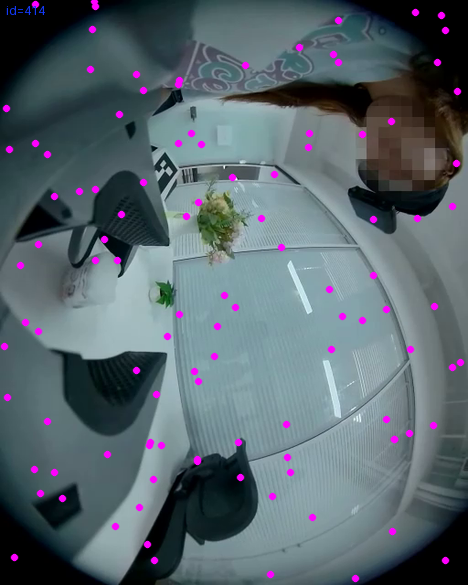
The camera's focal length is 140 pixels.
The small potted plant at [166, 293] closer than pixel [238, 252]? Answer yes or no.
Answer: Yes
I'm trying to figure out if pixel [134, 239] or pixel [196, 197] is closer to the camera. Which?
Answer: Pixel [134, 239]
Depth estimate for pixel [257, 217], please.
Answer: 40.0 inches
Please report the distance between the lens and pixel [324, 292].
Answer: 29.4 inches
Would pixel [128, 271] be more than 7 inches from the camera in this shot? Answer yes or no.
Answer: Yes
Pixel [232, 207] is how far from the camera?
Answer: 15.2 inches
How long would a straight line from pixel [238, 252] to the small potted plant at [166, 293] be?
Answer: 21.5 inches
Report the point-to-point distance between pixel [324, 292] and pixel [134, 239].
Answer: 35.7 inches
